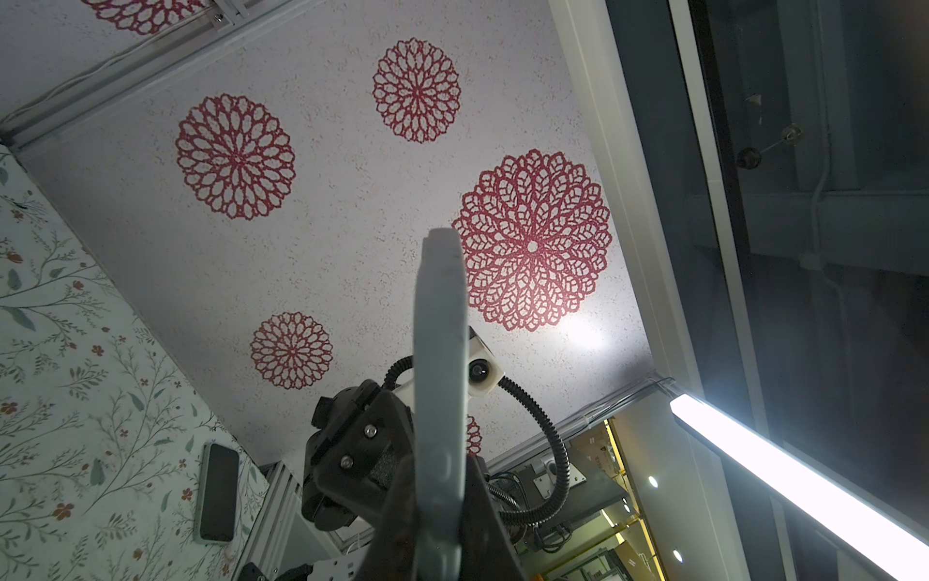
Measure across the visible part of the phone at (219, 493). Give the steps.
Physical size ~ 6.7 cm
Edge pixels: (198, 492), (236, 495)
Apparent size = sqrt((236 - 198)**2 + (495 - 492)**2) = 38 px
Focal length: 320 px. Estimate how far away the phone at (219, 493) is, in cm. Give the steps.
Distance from the camera = focal length * physical size / apparent size = 320 * 6.7 / 38 = 56.4 cm
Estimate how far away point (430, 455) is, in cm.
6.7
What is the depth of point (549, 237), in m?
0.741
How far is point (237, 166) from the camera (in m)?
0.622
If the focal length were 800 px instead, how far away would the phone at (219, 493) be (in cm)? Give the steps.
Distance from the camera = focal length * physical size / apparent size = 800 * 6.7 / 38 = 141.1 cm
